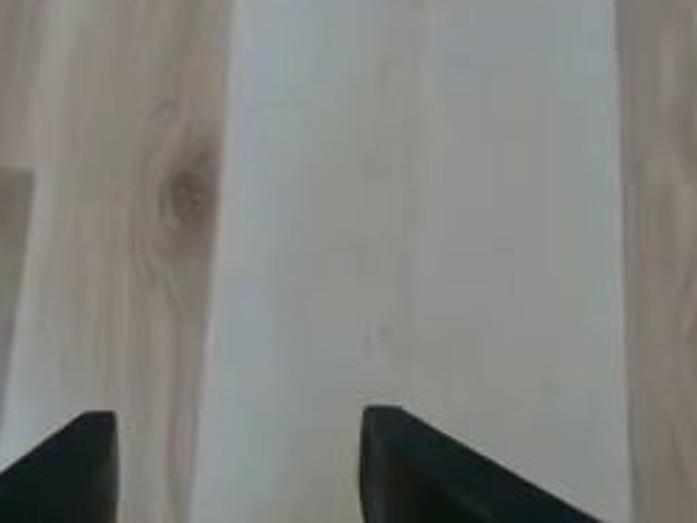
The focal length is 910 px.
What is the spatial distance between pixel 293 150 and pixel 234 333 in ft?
0.148

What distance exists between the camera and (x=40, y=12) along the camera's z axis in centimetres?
21.9

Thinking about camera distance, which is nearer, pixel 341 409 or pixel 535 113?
pixel 341 409

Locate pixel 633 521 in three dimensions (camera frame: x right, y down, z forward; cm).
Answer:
(5.5, 5.2, 19.3)

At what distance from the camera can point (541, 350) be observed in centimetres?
20.2

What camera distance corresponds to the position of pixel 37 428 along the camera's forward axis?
0.619ft

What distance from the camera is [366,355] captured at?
19.9 centimetres

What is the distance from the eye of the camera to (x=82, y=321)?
7.74 inches

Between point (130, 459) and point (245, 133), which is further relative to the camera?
point (245, 133)

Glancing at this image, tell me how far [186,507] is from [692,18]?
15.9 cm

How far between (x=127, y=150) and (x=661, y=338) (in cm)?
12.3

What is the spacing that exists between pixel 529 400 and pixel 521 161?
5.4 centimetres

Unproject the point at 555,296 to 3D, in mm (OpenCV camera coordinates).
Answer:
(42, 8, 206)

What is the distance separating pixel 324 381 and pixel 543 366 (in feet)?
0.149

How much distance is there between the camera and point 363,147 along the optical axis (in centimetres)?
21.4

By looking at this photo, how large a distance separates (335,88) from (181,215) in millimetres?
47

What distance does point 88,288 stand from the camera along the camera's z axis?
0.199m

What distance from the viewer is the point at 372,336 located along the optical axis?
0.201 m

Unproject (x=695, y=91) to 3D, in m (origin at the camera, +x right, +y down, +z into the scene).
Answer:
(0.075, -0.038, 0.223)

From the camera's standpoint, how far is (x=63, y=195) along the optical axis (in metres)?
0.205

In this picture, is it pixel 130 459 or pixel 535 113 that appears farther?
pixel 535 113
